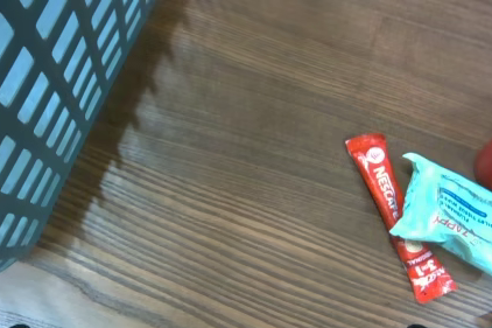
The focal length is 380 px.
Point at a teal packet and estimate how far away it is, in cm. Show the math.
Location: (457, 215)
Edge pixels: (452, 251), (480, 187)
Apparent span = sqrt((480 - 452)^2 + (251 - 187)^2) = 70 px
Real span ≈ 6.0 cm
Depth = focal length * real span / apparent span = 380 * 6.0 / 70 = 32.6 cm
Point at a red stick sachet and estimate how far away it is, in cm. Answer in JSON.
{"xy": [431, 279], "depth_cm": 31.7}
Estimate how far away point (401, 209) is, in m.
0.319
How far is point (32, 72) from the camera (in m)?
0.190
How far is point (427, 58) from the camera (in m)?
0.360
